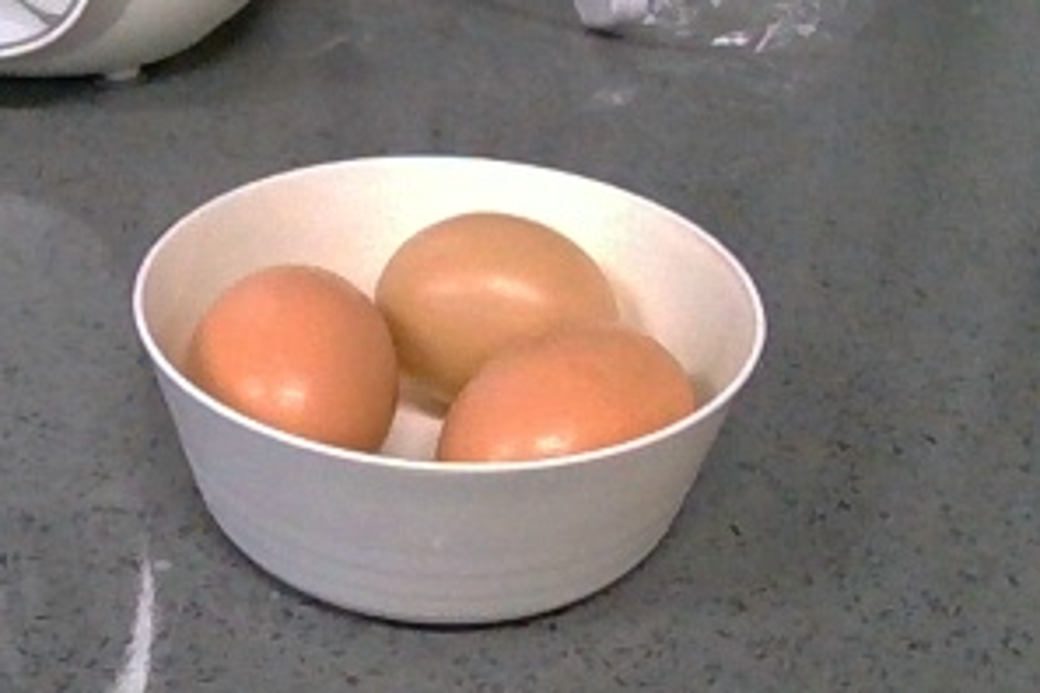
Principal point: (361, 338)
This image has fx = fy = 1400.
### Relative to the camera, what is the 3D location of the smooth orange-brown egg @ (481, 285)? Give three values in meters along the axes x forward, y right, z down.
(0.279, 0.024, -0.011)

